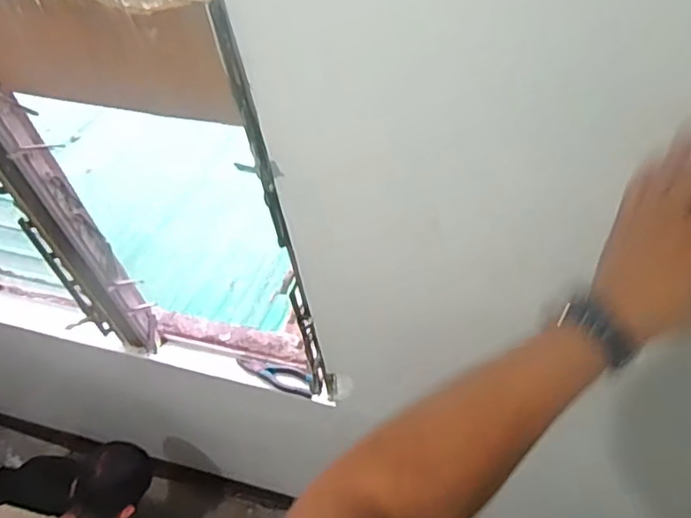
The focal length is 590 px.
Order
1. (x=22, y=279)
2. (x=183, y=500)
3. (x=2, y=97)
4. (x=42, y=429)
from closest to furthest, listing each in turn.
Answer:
(x=2, y=97) → (x=22, y=279) → (x=183, y=500) → (x=42, y=429)

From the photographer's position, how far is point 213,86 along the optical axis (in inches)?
29.69

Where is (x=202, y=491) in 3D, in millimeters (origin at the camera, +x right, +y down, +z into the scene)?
(-513, 841, 2159)

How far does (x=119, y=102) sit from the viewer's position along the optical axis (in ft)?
2.807

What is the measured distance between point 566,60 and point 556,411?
0.340 meters

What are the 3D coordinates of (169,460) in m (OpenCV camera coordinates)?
(-0.598, 0.691, 2.054)

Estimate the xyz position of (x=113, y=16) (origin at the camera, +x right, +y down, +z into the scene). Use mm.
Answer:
(-272, -286, 713)

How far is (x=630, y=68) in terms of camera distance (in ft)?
1.717

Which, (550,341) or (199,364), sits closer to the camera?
(550,341)

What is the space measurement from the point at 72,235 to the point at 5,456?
1.578m

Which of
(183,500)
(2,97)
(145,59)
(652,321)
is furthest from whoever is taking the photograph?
(183,500)

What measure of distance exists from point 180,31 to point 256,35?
5.75 inches

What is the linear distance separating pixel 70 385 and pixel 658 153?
2.096 m

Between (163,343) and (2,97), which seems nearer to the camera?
(2,97)

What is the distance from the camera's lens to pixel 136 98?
832 millimetres

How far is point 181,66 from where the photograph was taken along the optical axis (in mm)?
746

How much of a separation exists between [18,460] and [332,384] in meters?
1.579

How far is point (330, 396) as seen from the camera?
4.147ft

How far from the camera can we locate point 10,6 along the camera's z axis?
76.2cm

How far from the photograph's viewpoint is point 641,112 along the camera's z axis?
54.8 centimetres

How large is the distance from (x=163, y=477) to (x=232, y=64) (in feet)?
5.953

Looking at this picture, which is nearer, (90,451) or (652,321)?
(652,321)

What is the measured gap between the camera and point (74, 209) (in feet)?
3.641
